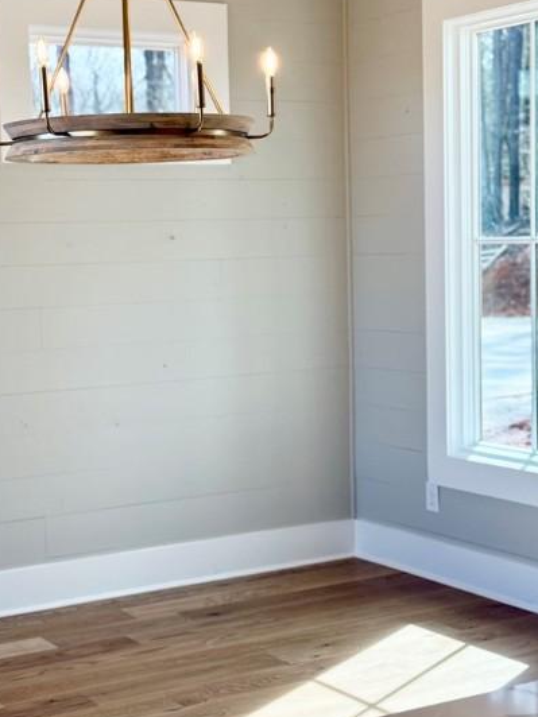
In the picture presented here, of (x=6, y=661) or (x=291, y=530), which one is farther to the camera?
(x=291, y=530)

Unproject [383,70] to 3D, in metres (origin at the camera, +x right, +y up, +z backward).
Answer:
(0.45, 1.14, -5.21)

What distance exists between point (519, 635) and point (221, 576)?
4.39 ft

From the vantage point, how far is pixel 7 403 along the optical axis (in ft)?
15.6

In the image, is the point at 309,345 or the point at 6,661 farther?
the point at 309,345

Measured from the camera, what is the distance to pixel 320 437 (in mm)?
5495

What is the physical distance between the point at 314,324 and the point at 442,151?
0.93m

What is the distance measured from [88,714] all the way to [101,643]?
667 mm

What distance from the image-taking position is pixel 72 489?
16.2 ft

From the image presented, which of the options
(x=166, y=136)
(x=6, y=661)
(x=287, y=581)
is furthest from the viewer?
(x=287, y=581)

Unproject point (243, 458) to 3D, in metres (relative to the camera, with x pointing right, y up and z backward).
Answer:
(-0.10, -0.40, -5.31)

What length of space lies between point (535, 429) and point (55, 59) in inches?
85.8

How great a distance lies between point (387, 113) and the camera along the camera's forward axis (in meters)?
5.21

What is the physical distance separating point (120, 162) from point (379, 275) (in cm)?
271

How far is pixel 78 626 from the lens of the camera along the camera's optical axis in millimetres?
4639

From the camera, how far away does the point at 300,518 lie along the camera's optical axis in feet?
17.9

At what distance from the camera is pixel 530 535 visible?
465 cm

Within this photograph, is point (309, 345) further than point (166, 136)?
Yes

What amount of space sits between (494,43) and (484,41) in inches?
2.1

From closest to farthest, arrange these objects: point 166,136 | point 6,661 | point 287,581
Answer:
1. point 166,136
2. point 6,661
3. point 287,581

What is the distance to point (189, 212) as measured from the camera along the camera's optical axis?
201 inches

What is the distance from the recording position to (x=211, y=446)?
5231 mm

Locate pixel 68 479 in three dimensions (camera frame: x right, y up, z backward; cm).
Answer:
(-75, -45, -492)
